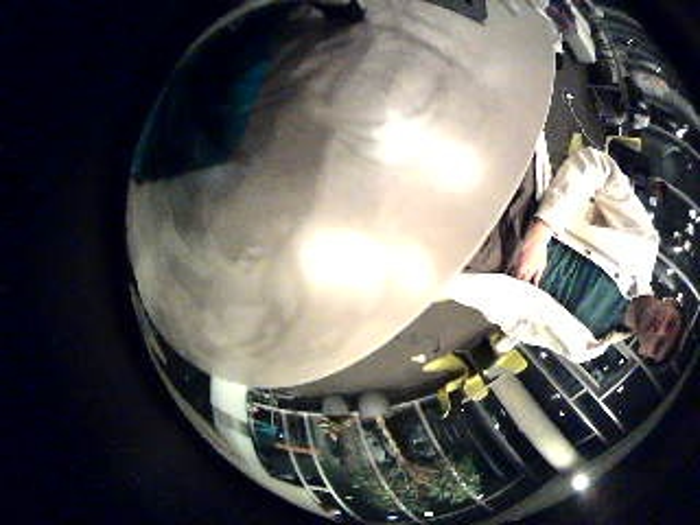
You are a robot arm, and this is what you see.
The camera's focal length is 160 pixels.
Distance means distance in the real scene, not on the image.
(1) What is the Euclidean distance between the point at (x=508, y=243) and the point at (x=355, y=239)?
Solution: Roughly 38cm in a straight line.
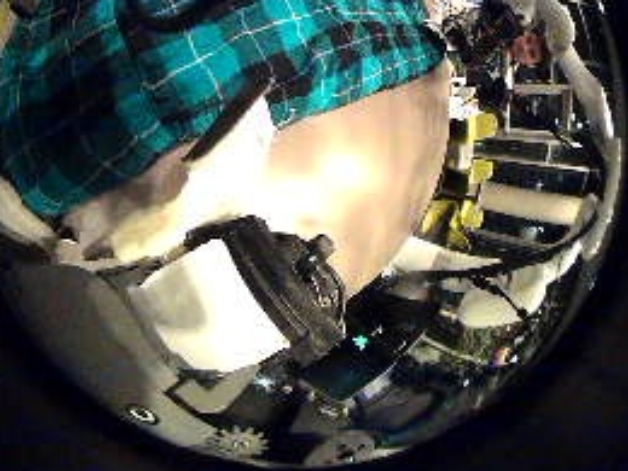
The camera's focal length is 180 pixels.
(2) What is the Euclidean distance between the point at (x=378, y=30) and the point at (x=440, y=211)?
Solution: Roughly 297cm in a straight line.
